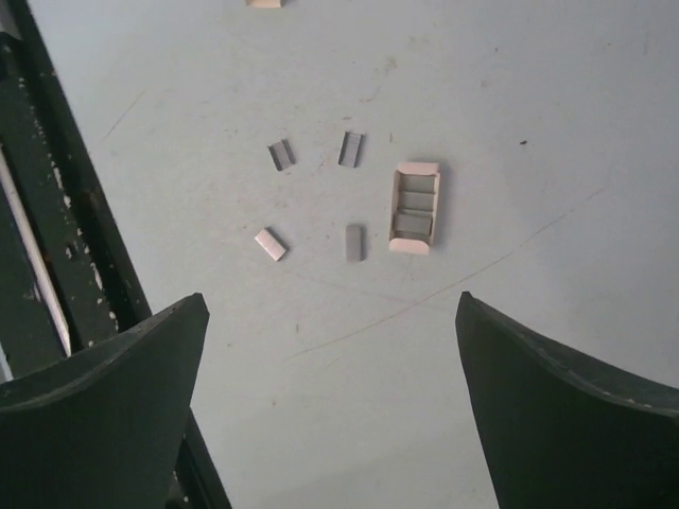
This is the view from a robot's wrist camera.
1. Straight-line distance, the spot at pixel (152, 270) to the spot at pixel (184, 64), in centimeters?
Best guess: 17.7cm.
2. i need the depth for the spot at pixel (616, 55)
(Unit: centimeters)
I'd estimate 31.6cm.
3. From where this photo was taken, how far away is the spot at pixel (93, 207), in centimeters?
Around 41.3cm.
